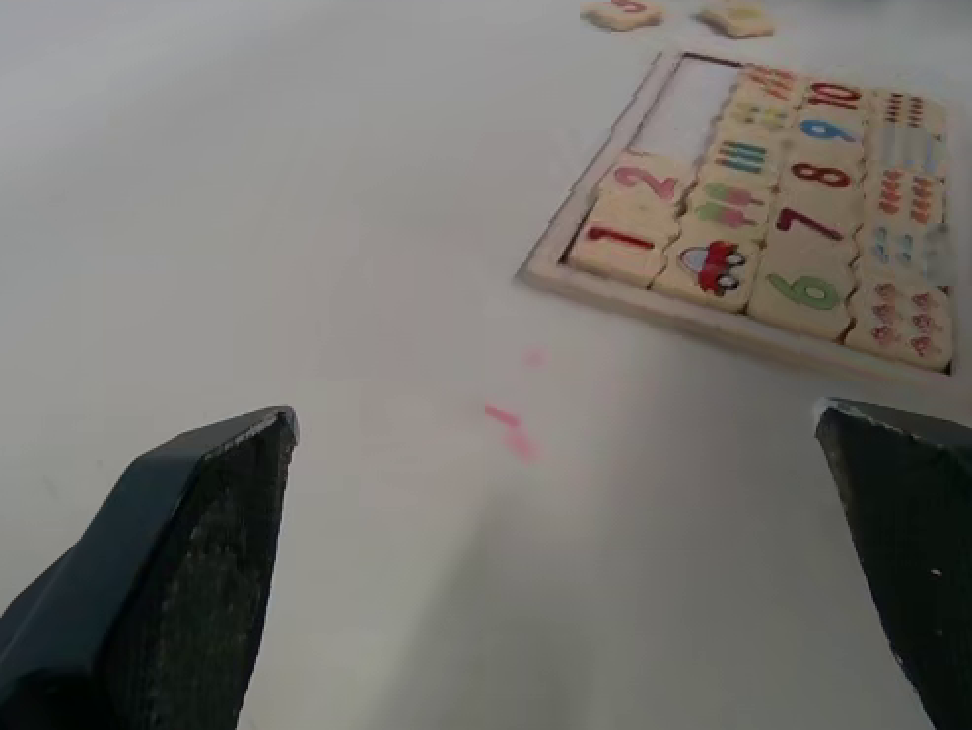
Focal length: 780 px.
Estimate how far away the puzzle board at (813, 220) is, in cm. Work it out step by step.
Physical span ~ 13.6 cm
Edge pixels: (582, 175), (971, 251)
Apparent span = sqrt((971 - 582)**2 + (251 - 175)**2) = 396 px
Distance = focal length * physical span / apparent span = 780 * 13.6 / 396 = 26.8 cm
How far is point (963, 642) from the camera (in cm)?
7.3
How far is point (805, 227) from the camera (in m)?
0.26
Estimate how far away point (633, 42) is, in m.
0.39
